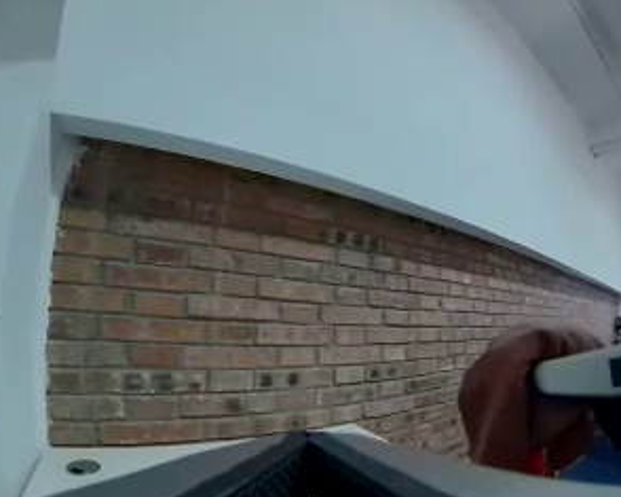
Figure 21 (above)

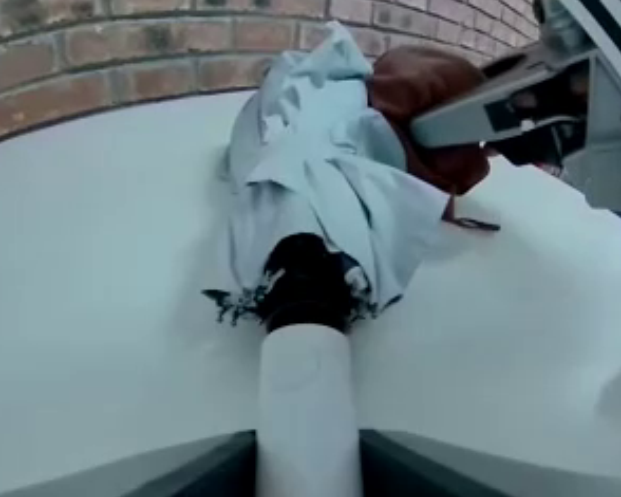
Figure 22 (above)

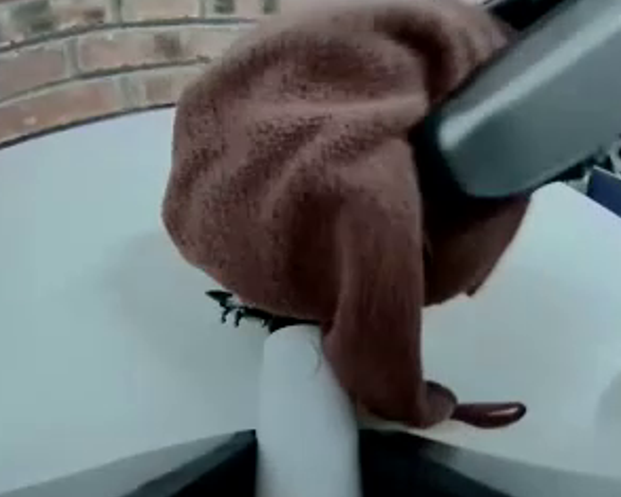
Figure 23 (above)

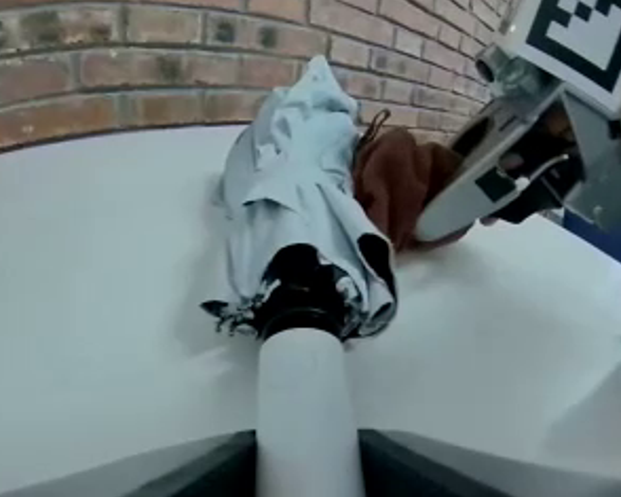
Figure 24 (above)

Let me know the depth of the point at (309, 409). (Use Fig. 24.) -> ~3.7 in
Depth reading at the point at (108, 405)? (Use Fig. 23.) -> ~4.5 in
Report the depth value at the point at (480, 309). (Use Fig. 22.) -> ~7.1 in
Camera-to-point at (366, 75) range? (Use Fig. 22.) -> ~8.4 in
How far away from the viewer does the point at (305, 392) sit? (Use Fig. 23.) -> ~3.4 in
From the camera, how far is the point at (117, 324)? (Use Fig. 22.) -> ~5.7 in
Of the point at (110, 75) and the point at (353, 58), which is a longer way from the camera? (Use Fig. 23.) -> The point at (110, 75)
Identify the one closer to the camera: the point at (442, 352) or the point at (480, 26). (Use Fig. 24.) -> The point at (442, 352)
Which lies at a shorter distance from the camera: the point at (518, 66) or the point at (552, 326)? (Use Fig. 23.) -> The point at (518, 66)
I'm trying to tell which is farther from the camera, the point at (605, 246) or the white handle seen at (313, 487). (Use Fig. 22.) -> The point at (605, 246)
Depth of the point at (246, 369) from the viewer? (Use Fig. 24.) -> ~5.8 in
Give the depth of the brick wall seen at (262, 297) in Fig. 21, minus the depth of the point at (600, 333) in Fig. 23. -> 25.3 in
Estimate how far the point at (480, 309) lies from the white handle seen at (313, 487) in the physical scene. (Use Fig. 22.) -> ~6.0 in
